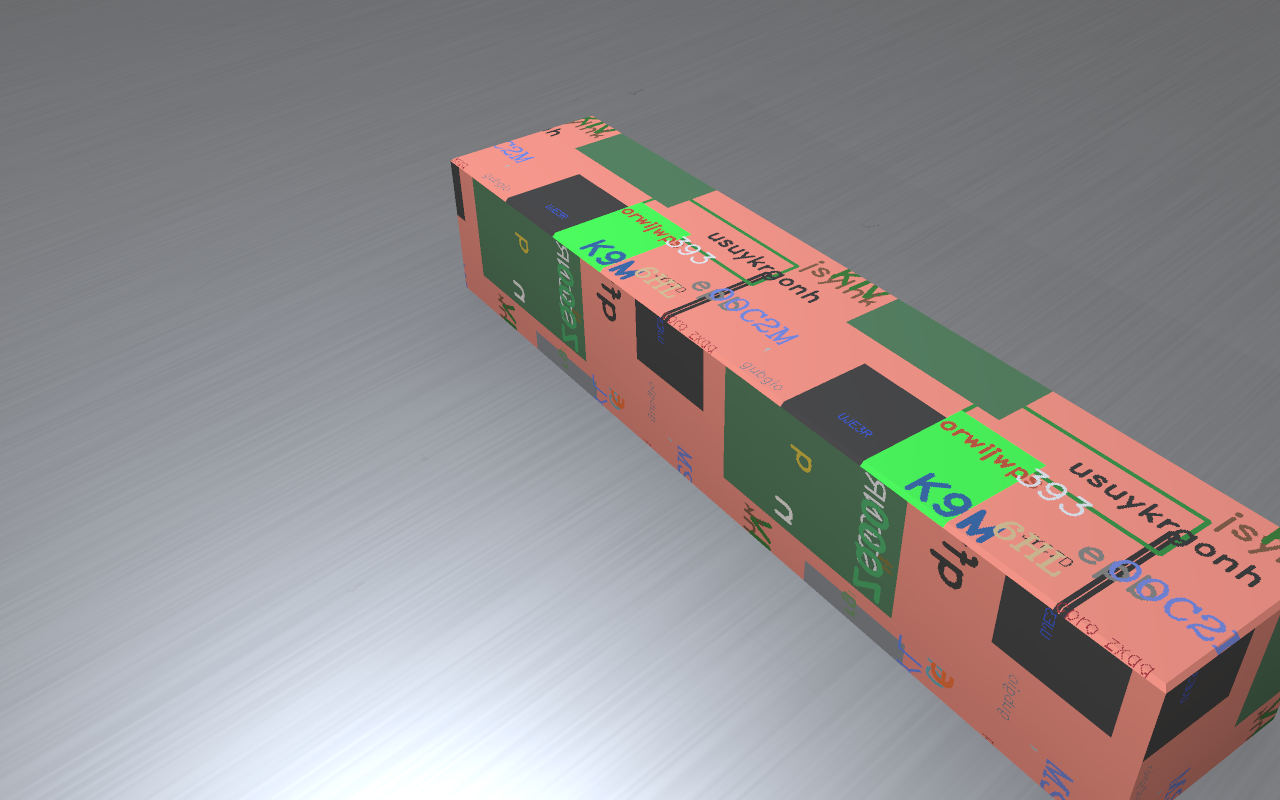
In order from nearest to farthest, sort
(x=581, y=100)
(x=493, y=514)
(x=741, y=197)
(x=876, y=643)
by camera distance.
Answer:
(x=876, y=643), (x=493, y=514), (x=741, y=197), (x=581, y=100)

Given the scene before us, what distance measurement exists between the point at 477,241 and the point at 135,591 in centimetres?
11.9

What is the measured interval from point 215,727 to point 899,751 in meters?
0.118

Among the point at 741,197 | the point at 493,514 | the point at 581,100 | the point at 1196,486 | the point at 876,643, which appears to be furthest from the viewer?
the point at 581,100

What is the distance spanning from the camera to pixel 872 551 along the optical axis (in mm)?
218

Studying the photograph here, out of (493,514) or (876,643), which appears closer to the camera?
(876,643)

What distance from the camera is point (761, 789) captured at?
0.204 metres

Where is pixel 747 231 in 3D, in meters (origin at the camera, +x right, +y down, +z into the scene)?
(0.024, -0.037, 0.275)

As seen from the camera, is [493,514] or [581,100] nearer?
[493,514]

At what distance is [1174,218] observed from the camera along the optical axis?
0.352 meters

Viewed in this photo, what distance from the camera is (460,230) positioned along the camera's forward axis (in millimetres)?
320

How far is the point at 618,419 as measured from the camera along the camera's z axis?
284 mm

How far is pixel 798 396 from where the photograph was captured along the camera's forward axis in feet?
0.742

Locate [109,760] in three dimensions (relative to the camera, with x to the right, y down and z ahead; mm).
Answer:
(-90, 61, 212)

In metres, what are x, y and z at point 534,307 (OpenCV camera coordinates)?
(-0.025, -0.022, 0.299)

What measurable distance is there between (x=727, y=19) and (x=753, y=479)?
0.295m

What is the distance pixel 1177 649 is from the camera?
0.578 feet

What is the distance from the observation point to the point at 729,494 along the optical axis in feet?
0.830

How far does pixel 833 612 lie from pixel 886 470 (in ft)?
0.127

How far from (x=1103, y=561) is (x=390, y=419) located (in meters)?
0.161

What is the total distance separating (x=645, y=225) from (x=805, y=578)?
0.088 metres

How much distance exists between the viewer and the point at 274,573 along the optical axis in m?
0.247
